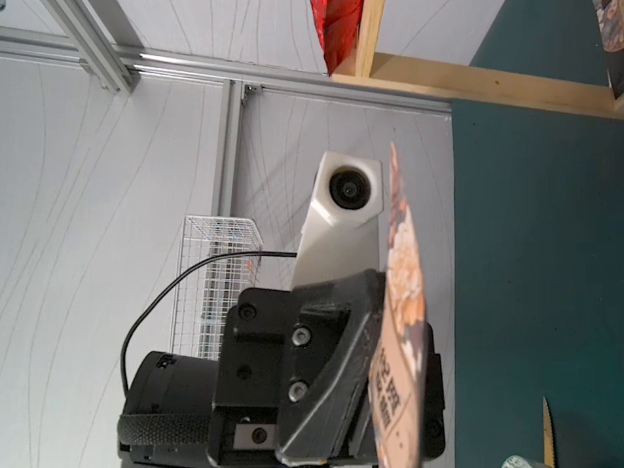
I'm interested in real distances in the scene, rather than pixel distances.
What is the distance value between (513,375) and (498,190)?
0.214 m

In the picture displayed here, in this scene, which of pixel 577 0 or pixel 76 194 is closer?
pixel 577 0

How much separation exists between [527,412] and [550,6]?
39.6cm

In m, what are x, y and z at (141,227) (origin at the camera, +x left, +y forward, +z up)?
(0.266, 0.791, 0.006)

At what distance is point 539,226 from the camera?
0.418 metres

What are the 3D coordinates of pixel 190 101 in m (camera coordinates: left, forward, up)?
(0.197, 0.839, 0.210)

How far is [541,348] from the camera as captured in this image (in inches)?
15.32

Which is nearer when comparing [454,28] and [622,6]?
[622,6]

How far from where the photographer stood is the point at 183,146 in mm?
821

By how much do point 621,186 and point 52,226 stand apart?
2.618ft

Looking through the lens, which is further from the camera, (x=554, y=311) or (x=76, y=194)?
(x=76, y=194)

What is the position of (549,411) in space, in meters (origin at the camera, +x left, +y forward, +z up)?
(-0.220, 0.363, -0.153)

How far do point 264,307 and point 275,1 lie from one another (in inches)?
23.12

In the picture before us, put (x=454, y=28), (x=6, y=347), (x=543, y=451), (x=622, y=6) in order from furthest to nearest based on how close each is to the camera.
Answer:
(x=6, y=347) → (x=454, y=28) → (x=543, y=451) → (x=622, y=6)

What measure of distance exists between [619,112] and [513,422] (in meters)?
0.305

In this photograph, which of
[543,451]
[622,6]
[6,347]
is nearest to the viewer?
[622,6]

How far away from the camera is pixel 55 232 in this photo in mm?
789

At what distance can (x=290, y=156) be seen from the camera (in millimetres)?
822

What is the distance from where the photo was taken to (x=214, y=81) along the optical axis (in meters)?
0.841

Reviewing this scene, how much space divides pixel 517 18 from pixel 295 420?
0.536 m

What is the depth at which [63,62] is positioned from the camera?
2.746ft

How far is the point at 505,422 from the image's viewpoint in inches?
17.51

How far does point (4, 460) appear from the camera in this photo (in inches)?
28.12
